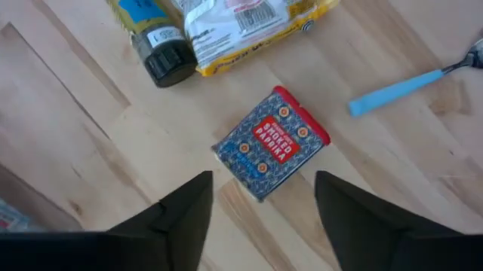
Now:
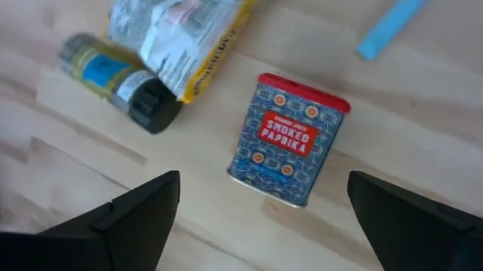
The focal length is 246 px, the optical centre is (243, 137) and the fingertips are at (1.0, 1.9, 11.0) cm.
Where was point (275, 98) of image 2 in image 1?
[281, 109]
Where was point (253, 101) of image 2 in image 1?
[263, 103]
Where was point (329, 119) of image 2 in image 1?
[312, 143]
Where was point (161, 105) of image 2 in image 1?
[181, 66]
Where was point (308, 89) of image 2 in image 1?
[308, 114]
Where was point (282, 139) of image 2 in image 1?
[270, 143]
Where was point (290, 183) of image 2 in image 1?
[260, 179]
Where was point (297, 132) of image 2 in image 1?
[284, 142]
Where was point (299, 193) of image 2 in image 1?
[263, 190]
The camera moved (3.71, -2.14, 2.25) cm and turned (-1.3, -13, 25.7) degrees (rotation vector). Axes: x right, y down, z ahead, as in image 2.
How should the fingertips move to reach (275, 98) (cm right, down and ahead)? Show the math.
In image 1: (281, 109)
Lens distortion: small
Without the rotation = (281, 109) rotated by (1.3, 13, -25.7) degrees = (321, 74)
Shift in x = 321 − 275 = 46 px
Pixels from centre = 321 − 243 = 78 px
Depth = (focal length × move right − pixels from centre × move ahead) ÷ shift = (246 × 3.71 − 78 × 2.25) ÷ 46 = (912.66 − 175.5) ÷ 46 = 737.16 ÷ 46 = 16.0 cm
Right of the camera = (x − centre x) × depth ÷ focal length = (275 − 243) × 16.0 ÷ 246 = 2.1 cm
Down from the camera = (y − centre y) × depth ÷ focal length = (98 − 137) × 16.0 ÷ 246 = -2.5 cm
Offset = (right, down, depth) − fingertips = (2.1, -2.5, 16.0) − (1.0, 1.9, 11.0) = (1.1, -4.4, 5.0) cm
Between the fingers? no
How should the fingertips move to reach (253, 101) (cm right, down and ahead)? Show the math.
In image 1: (263, 103)
Lens distortion: small
Without the rotation = (263, 103) rotated by (1.3, 13, -25.7) degrees = (300, 78)
Shift in x = 300 − 253 = 47 px
Pixels from centre = 300 − 243 = 57 px
Depth = (focal length × move right − pixels from centre × move ahead) ÷ shift = (246 × 3.71 − 57 × 2.25) ÷ 47 = (912.66 − 128.25) ÷ 47 = 784.41 ÷ 47 = 16.7 cm
Right of the camera = (x − centre x) × depth ÷ focal length = (253 − 243) × 16.7 ÷ 246 = 0.7 cm
Down from the camera = (y − centre y) × depth ÷ focal length = (101 − 137) × 16.7 ÷ 246 = -2.4 cm
Offset = (right, down, depth) − fingertips = (0.7, -2.4, 16.7) − (1.0, 1.9, 11.0) = (-0.3, -4.3, 5.7) cm
Between the fingers? no
